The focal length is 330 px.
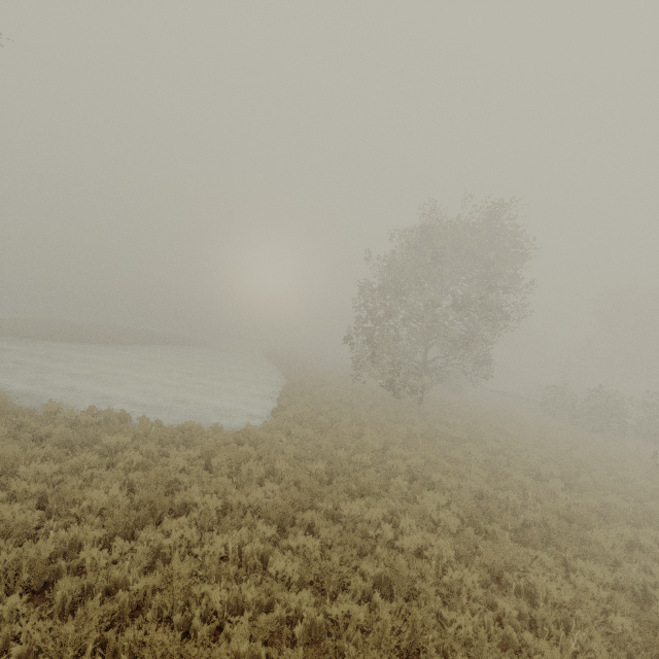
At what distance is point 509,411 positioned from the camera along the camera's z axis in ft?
87.7

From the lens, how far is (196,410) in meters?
15.6

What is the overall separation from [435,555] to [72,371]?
22117 mm

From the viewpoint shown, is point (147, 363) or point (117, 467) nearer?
point (117, 467)

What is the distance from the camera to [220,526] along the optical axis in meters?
6.61

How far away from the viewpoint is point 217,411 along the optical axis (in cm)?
1603

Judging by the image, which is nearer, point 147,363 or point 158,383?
point 158,383

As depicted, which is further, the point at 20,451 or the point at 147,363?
the point at 147,363

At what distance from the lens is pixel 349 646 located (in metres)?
4.30

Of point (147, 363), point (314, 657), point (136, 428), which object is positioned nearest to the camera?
point (314, 657)

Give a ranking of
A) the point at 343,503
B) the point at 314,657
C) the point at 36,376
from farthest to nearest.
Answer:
the point at 36,376 → the point at 343,503 → the point at 314,657

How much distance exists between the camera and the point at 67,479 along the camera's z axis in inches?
285

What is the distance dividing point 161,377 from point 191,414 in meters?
9.49

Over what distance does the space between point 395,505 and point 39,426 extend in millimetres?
10426

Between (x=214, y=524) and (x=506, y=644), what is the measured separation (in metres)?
5.44

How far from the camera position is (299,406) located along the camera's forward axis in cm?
1692

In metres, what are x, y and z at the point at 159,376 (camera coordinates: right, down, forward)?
(-11.80, 3.24, 22.81)

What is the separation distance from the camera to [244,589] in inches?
196

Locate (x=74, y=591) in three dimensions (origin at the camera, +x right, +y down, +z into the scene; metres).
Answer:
(-3.60, 3.70, 4.65)

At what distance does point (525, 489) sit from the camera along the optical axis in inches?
435

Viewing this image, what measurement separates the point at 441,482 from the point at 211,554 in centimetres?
704
